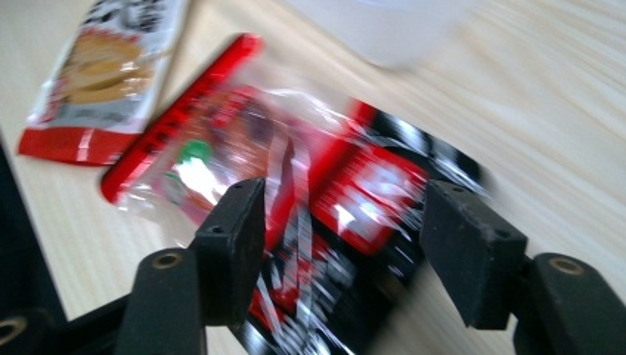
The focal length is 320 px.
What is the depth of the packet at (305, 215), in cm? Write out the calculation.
Actual size ≈ 14.6 cm
Opposite edges: (164, 113), (405, 288)
Apparent size = sqrt((405 - 164)^2 + (288 - 113)^2) = 298 px
Distance = focal length * actual size / apparent size = 320 * 14.6 / 298 = 15.7 cm
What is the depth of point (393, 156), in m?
0.146
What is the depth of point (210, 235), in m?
0.068
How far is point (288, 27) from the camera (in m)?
0.194
